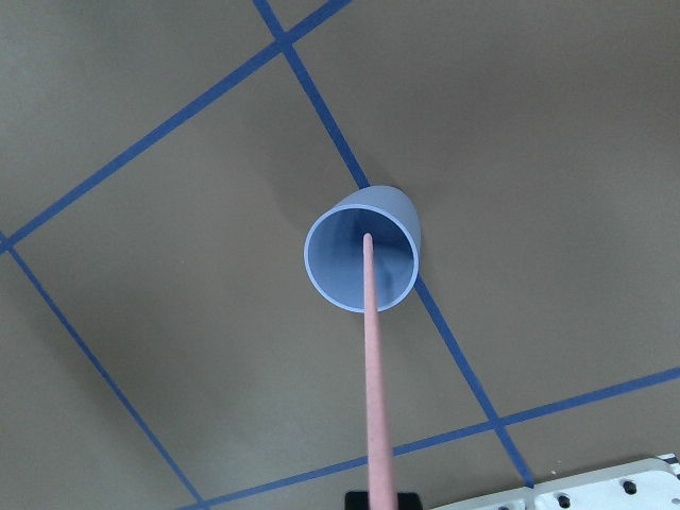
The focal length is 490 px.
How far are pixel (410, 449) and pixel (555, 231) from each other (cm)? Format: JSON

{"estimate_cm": 27.3}

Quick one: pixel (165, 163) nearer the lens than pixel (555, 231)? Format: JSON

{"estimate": false}

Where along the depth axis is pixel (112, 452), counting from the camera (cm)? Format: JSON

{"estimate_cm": 64.3}

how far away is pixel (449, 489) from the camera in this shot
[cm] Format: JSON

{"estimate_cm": 52.0}

